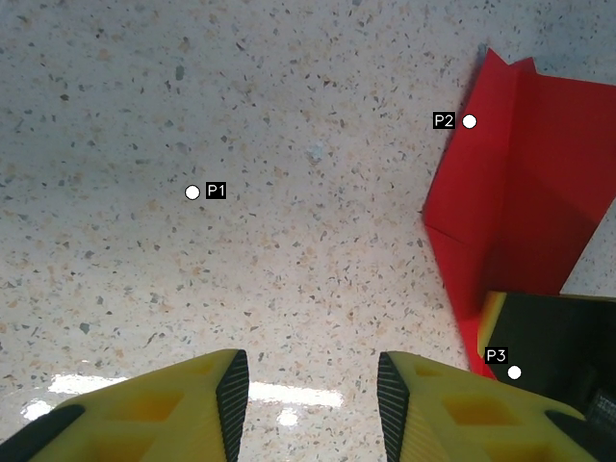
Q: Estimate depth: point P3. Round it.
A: 17 cm
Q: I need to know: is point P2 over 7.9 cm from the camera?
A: Yep
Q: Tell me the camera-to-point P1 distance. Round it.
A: 15 cm
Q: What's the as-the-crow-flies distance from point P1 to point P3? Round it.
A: 16 cm
